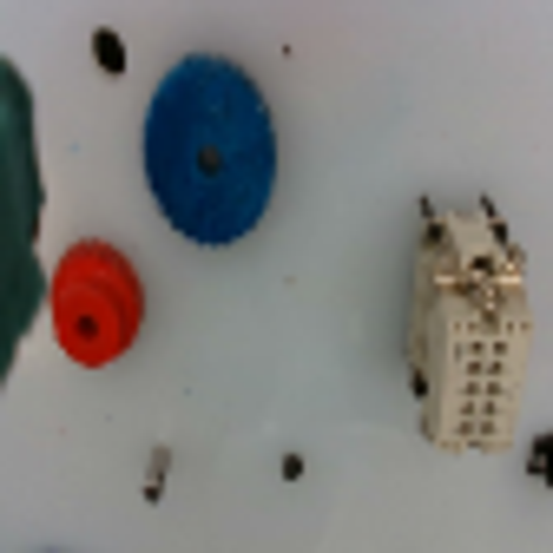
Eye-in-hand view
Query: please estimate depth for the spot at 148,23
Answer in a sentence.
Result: It's 271mm away.
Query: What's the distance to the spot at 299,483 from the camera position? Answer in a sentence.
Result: I'd estimate 366mm.
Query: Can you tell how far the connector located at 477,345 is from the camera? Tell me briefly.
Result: Estimated at 218mm.
